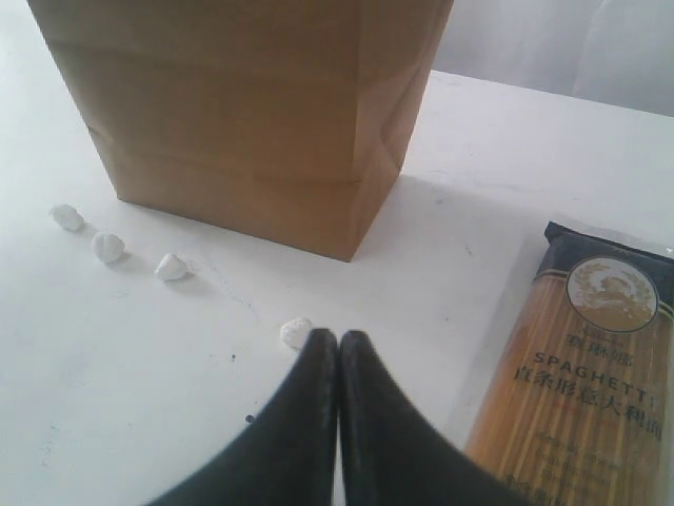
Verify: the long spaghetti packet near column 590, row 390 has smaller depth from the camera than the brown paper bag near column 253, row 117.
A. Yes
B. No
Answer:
A
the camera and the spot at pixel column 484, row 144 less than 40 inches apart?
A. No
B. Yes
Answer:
B
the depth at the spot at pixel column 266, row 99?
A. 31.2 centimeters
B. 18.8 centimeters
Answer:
A
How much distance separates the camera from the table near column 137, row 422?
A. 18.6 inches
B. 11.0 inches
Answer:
B
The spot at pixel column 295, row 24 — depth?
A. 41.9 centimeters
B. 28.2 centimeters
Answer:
B
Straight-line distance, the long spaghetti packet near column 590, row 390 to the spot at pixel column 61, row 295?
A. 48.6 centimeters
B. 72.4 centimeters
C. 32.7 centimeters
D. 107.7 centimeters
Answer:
C
